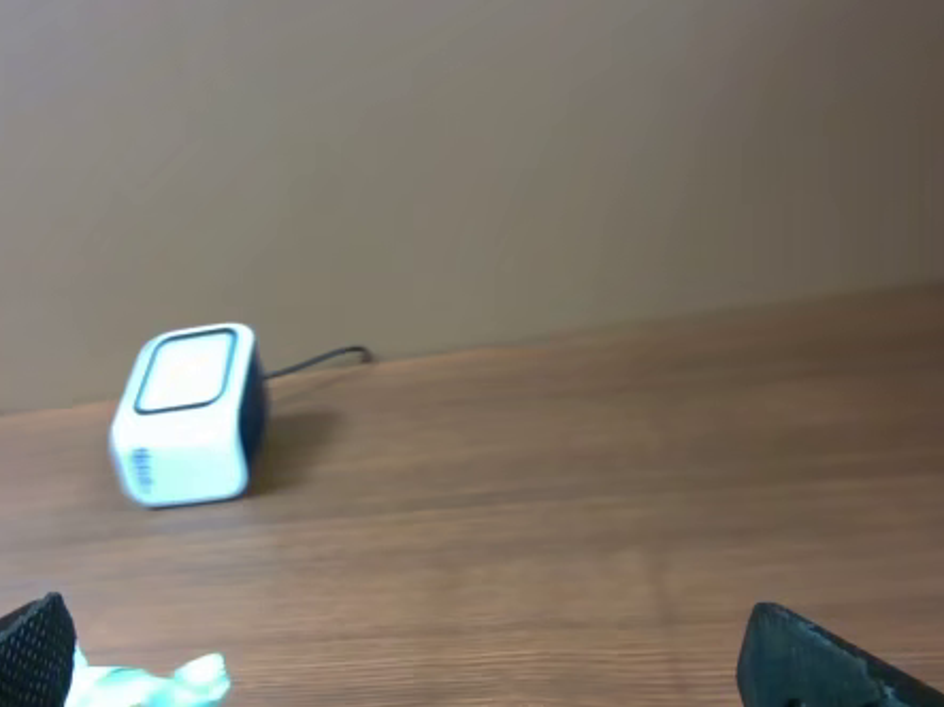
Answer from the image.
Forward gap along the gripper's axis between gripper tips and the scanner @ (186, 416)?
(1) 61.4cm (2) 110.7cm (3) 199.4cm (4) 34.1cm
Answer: 4
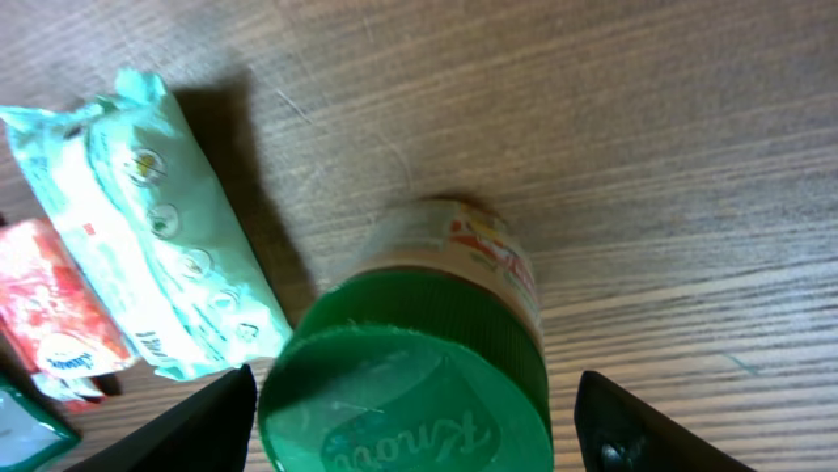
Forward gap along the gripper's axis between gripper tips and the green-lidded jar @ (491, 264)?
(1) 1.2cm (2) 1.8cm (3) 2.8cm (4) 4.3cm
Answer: 3
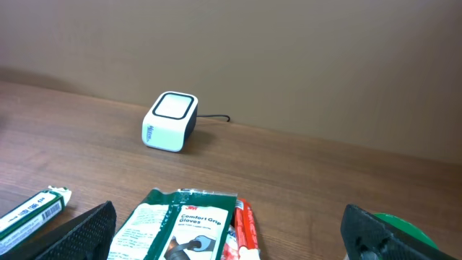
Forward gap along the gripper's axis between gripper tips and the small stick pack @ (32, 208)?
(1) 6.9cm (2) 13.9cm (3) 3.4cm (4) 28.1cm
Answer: 2
